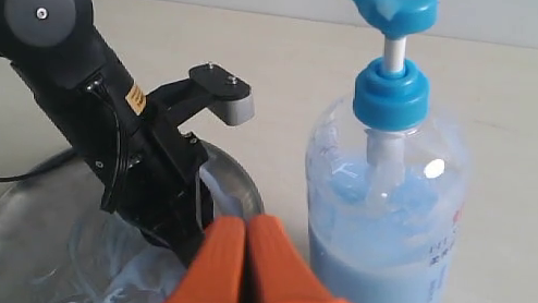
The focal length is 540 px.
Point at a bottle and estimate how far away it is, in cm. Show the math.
Position in the image: (387, 156)
Opposite edges: (306, 157), (467, 169)
Size in the image = √((467 - 306)² + (169 - 157)²) = 161 px
True size ≈ 8.2 cm
Depth = focal length × true size / size in the image = 540 × 8.2 / 161 = 27.5 cm
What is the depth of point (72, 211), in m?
0.488
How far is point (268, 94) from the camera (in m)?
0.599
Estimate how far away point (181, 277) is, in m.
0.429
